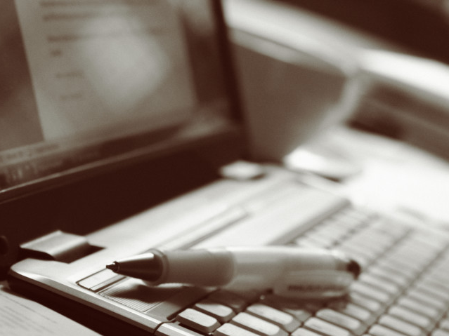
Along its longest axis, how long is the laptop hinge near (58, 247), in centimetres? 3.7 centimeters.
